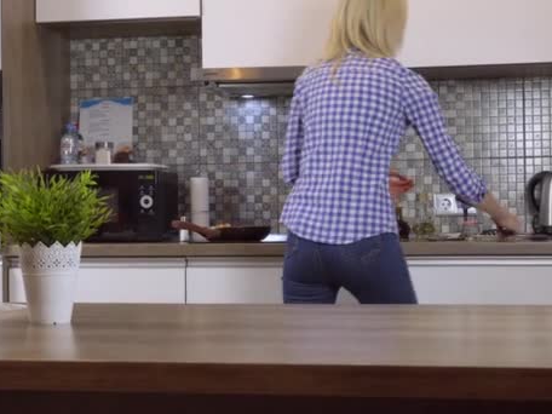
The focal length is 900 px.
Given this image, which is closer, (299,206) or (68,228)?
(68,228)

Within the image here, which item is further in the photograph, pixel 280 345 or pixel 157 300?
pixel 157 300

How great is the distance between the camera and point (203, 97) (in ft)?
10.6

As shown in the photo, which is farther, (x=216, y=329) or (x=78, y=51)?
(x=78, y=51)

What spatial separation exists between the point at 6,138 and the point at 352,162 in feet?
4.17

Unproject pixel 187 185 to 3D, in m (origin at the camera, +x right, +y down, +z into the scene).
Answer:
(-0.32, -0.08, 3.22)

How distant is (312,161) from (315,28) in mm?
885

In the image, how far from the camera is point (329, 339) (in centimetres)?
109

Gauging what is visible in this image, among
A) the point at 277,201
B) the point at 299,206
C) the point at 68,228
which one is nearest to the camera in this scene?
the point at 68,228

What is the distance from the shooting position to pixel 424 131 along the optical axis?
2.04 meters

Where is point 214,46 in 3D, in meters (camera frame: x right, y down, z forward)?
(-0.19, -0.51, 2.85)

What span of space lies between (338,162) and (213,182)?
4.12ft

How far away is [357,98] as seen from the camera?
201 cm

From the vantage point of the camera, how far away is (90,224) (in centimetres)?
133

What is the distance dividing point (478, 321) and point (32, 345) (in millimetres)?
600

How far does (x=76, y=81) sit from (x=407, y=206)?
1.28 meters

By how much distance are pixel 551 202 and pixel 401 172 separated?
53cm

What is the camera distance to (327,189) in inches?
79.2

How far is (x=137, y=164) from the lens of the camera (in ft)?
9.62

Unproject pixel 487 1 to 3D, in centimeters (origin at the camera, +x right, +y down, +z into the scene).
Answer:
(64, -62, 274)

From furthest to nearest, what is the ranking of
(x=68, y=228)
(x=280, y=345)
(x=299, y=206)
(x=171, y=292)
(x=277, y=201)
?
(x=277, y=201)
(x=171, y=292)
(x=299, y=206)
(x=68, y=228)
(x=280, y=345)

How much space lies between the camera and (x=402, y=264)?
6.64 ft

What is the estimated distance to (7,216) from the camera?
50.9 inches
